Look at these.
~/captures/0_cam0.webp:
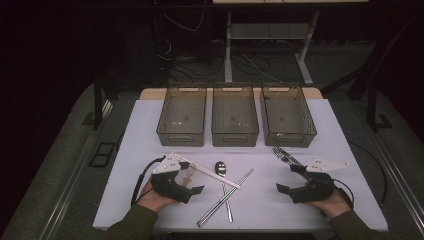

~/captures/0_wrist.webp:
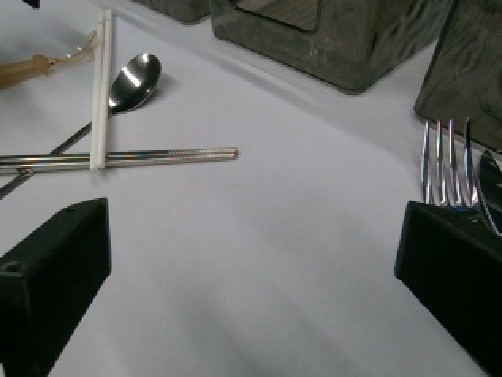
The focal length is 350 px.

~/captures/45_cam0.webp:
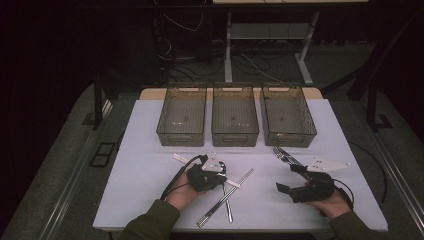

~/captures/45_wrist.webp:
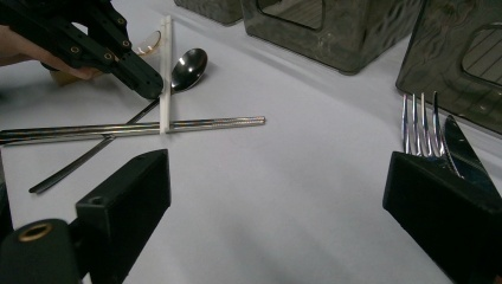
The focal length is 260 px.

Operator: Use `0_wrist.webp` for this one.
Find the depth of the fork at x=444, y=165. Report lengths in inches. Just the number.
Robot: 7.2
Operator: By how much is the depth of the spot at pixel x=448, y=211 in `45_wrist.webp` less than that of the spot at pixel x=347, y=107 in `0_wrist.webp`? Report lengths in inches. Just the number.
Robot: 6.0
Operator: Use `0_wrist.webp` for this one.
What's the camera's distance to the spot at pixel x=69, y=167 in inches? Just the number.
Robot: 8.0
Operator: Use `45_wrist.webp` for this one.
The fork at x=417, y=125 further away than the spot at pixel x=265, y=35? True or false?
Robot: false
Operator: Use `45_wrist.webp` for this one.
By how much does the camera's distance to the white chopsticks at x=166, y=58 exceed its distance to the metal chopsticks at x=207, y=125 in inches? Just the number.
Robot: 2.7
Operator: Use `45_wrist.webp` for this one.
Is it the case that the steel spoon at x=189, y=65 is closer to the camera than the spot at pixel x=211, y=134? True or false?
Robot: false
